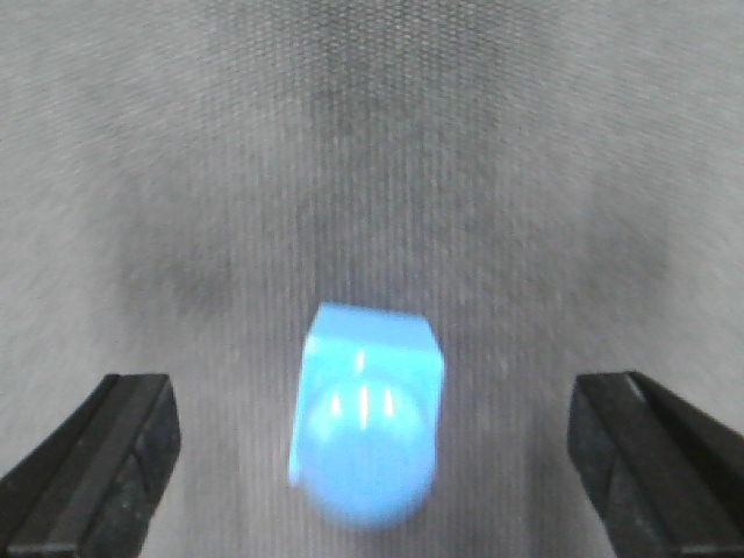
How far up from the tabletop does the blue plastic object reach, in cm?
around 5.2 centimeters
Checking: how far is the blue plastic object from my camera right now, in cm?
around 11.7 centimeters
